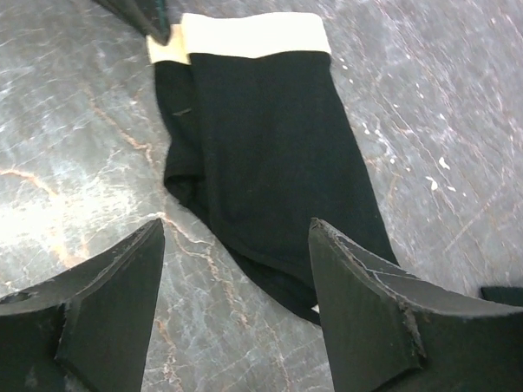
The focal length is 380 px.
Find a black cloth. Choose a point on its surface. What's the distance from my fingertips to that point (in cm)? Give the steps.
Where the fingertips would meet: pixel (236, 227), depth ≈ 15.0 cm
Black cloth: pixel (265, 170), depth ≈ 25.6 cm
Ahead = object depth - fingertip depth = 25.6 - 15.0 = 10.6 cm
Right of the fingertips ≈ 1.9 cm
Down from the fingertips ≈ -2.7 cm
Distance = √(ahead² + right² + down²) = √(10.6² + 1.9² + (-2.7)²) = 11.1 cm
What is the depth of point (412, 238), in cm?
29.0
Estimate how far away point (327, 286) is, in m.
0.121
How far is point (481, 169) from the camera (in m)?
0.330
